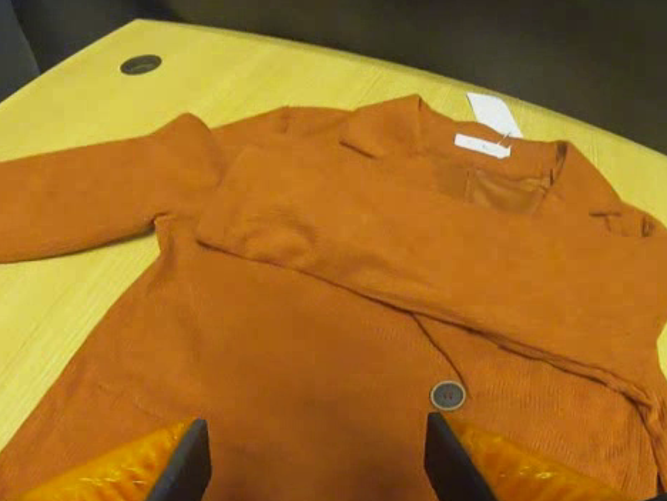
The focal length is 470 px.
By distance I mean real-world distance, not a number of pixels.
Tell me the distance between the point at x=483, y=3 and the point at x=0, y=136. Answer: 57.6 cm.
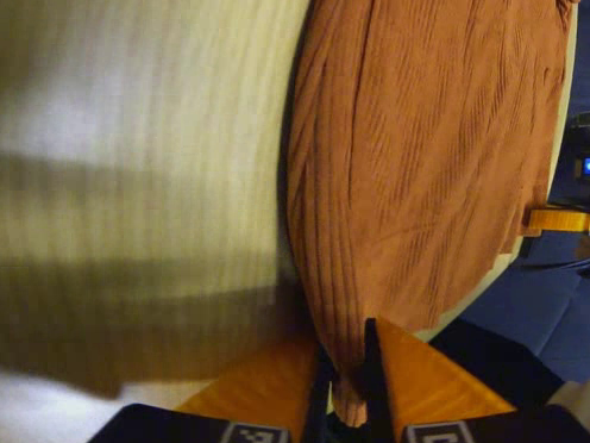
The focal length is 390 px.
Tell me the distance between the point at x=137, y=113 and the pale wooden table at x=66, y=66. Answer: 2.3 cm.
